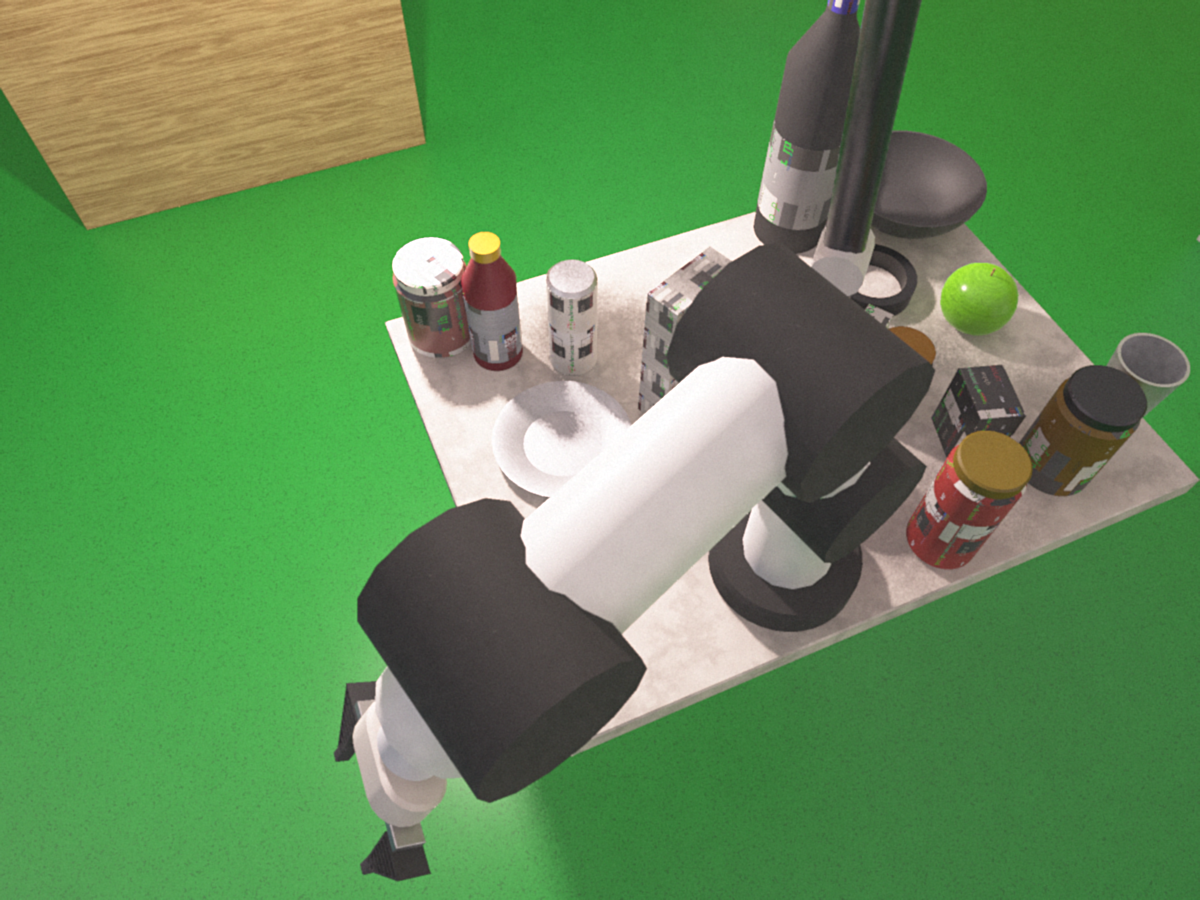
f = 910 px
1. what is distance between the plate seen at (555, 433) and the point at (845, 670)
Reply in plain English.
The distance from the plate seen at (555, 433) to the point at (845, 670) is 0.91 m.
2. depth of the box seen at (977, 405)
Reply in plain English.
The distance between the lens and the box seen at (977, 405) is 0.89 m.
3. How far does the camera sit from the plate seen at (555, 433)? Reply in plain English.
The distance from the camera to the plate seen at (555, 433) is 0.97 m.
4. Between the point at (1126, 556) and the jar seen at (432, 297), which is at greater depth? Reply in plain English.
Of the pair the point at (1126, 556) and the jar seen at (432, 297), the one farther out is the point at (1126, 556).
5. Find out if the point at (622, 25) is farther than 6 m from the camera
No.
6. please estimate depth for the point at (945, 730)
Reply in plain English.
Seen from the camera, the point at (945, 730) lies at a depth of 1.57 m.
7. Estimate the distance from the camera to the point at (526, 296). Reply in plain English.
The picture puts the point at (526, 296) at a depth of 1.08 m.
